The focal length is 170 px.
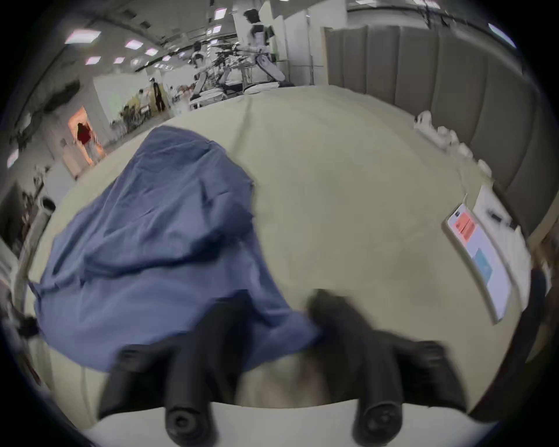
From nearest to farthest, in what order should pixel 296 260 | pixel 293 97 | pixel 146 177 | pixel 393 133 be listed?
pixel 296 260, pixel 146 177, pixel 393 133, pixel 293 97

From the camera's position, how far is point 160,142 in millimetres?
212

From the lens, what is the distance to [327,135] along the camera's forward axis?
0.23 m

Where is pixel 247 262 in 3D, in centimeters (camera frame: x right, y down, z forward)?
(-2.0, 2.5, 10.3)

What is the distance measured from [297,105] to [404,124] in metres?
0.28

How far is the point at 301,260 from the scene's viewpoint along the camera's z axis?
0.12 metres

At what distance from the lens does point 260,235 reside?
0.12 m

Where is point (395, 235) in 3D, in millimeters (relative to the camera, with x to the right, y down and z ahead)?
(98, 10, 118)

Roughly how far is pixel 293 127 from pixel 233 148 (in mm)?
115

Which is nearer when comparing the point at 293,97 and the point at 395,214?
the point at 395,214

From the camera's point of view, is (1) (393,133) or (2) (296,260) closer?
(2) (296,260)

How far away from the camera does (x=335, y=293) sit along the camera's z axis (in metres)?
0.10

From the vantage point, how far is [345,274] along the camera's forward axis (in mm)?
106

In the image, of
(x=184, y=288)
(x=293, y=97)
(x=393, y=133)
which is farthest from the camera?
(x=293, y=97)

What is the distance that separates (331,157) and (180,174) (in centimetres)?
19.3

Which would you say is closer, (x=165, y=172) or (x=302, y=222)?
(x=302, y=222)

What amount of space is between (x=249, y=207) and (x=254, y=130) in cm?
20.2

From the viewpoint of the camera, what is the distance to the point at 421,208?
0.433 ft

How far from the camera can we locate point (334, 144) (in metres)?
0.21

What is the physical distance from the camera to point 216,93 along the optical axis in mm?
1019

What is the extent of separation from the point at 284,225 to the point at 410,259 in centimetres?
11.0

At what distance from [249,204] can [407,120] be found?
496mm

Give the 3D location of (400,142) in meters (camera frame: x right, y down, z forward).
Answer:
(0.214, -0.144, 0.218)
